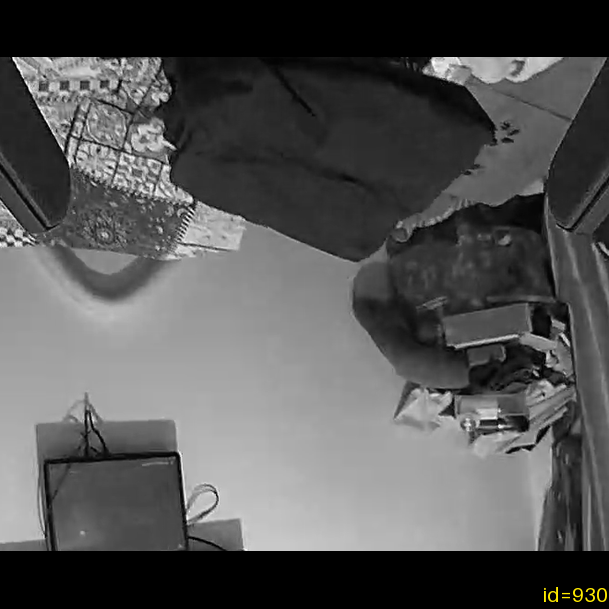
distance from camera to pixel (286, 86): 0.44 m.
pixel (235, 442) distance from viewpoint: 1.68 m.
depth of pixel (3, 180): 0.10 m.
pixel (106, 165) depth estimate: 0.80 m.
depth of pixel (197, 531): 1.54 m.
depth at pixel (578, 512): 1.93 m.
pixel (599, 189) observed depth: 0.10 m.
